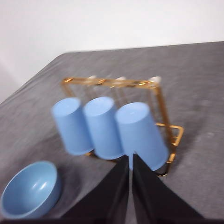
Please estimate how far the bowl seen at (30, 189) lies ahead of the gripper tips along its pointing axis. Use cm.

26.5

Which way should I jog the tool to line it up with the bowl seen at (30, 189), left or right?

left

